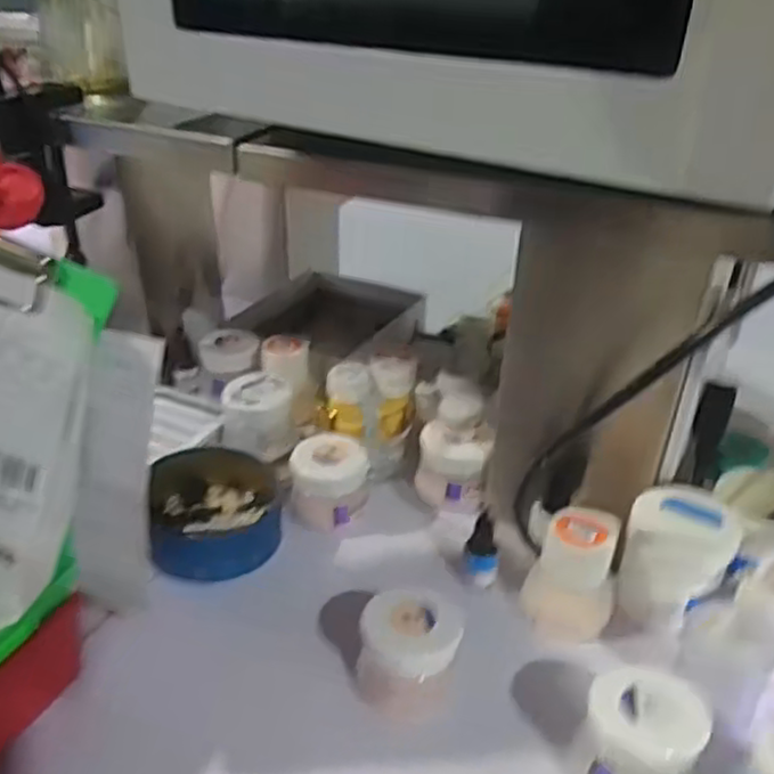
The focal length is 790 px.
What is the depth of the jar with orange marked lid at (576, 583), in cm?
44.8
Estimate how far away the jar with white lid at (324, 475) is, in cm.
53.1
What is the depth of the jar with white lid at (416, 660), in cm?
41.2
